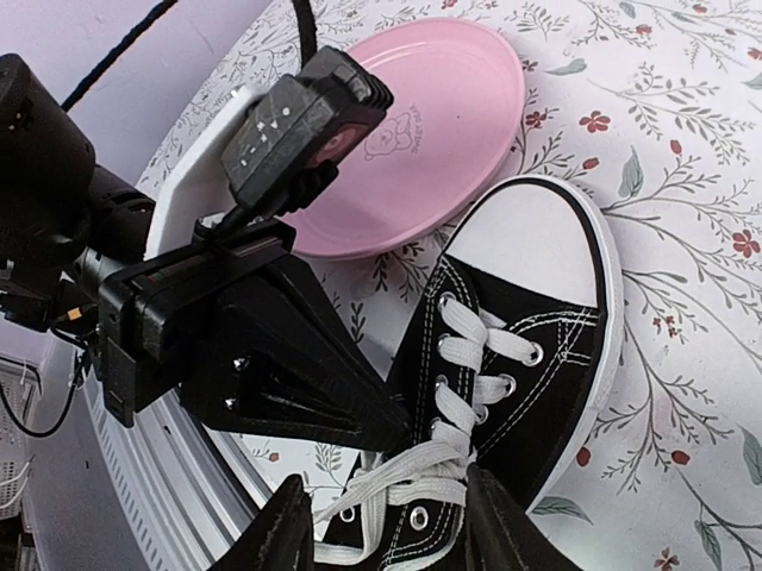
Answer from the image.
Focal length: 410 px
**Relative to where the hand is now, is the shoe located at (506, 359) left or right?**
Right!

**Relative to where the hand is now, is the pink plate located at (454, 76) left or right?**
Right!

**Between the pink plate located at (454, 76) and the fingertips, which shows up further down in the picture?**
The fingertips

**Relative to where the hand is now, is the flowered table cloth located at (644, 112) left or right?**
Right!

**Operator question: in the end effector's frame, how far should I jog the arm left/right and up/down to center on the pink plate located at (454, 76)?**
Right: 4.8 cm / up: 10.8 cm

